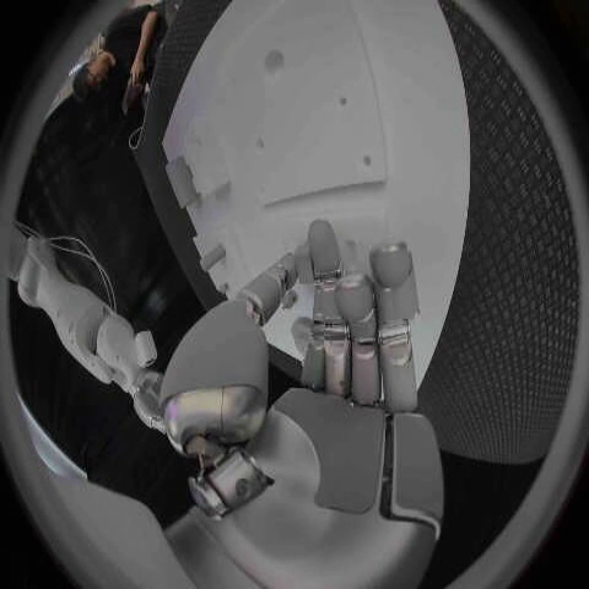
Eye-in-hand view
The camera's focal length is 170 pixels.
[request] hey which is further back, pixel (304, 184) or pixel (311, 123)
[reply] pixel (304, 184)
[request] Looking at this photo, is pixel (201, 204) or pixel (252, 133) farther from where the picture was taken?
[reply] pixel (201, 204)
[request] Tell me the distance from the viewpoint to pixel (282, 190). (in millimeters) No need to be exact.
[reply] 125
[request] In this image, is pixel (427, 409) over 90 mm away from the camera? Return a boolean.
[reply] True
